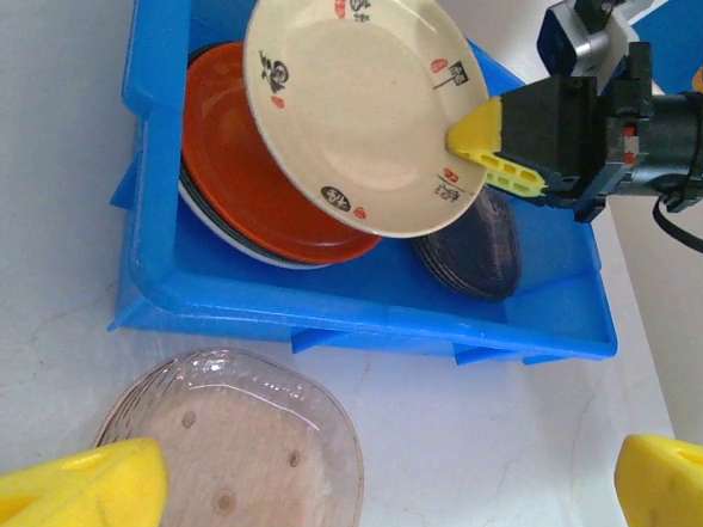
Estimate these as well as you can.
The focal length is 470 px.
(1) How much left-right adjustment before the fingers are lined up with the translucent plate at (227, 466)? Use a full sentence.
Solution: Compared with the fingertips, the translucent plate at (227, 466) sits off to the side by 0.084 metres left.
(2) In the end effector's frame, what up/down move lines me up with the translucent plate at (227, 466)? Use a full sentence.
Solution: The TCP, moving up or down in the gripper's own frame to center on the translucent plate at (227, 466), needs to go 0.119 metres down.
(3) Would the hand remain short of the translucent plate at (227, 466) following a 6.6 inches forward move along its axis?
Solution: No.
